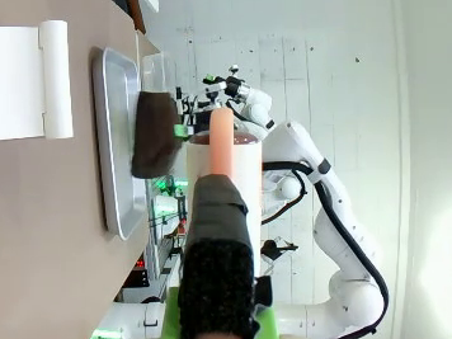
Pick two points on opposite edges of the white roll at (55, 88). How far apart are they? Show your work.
Physical span ~ 10.6 cm
Edges: (52, 20), (58, 137)
Apparent span = sqrt((58 - 52)**2 + (137 - 20)**2) = 117 px
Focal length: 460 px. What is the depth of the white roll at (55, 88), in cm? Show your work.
Distance = focal length * physical span / apparent span = 460 * 10.6 / 117 = 41.7 cm
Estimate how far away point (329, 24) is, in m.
3.70
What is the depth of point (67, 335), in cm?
58.9
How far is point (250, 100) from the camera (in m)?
2.13
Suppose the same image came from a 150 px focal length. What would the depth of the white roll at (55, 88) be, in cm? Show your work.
Distance = focal length * physical span / apparent span = 150 * 10.6 / 117 = 13.6 cm
